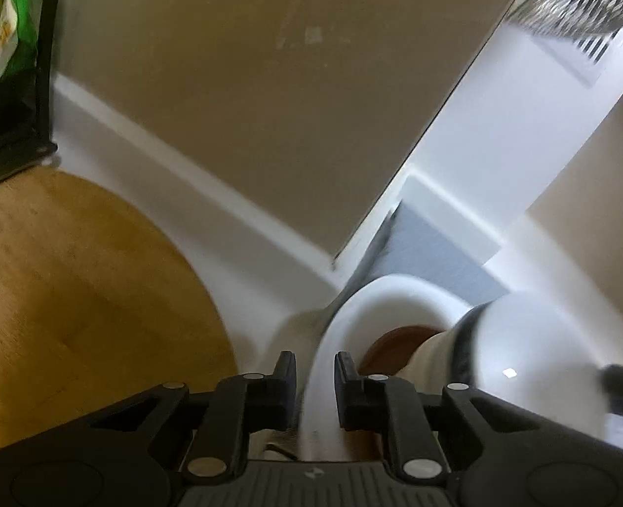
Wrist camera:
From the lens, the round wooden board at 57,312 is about 17cm away.
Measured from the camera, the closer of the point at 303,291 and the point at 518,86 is the point at 303,291.
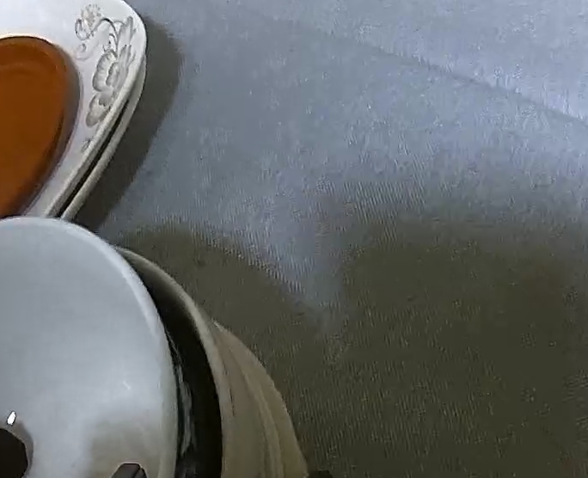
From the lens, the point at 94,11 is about 30cm away.
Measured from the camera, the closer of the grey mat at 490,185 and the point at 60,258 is the point at 60,258.
